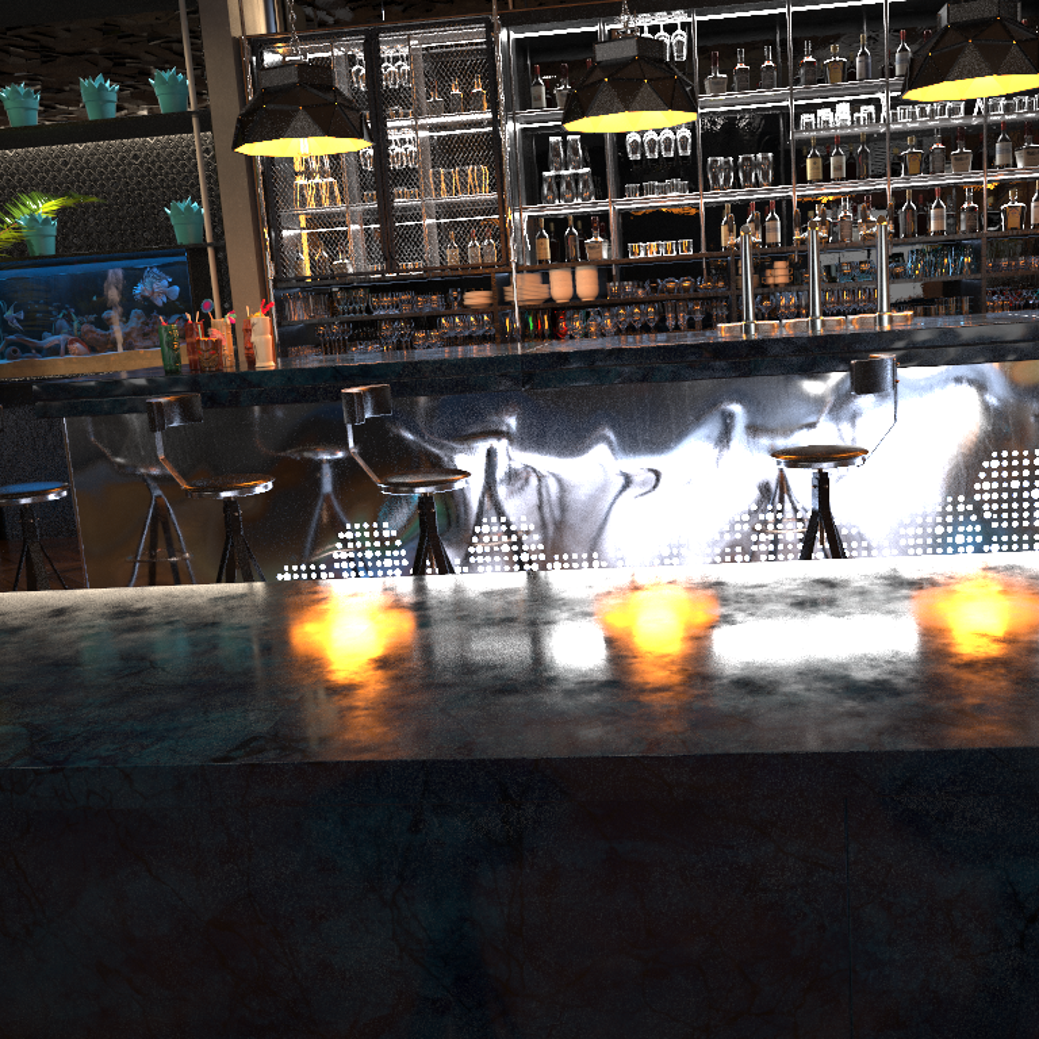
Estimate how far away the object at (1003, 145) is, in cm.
730.0
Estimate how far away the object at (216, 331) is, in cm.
522.6
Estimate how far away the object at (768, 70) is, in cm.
736.5
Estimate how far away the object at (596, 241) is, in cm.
765.9
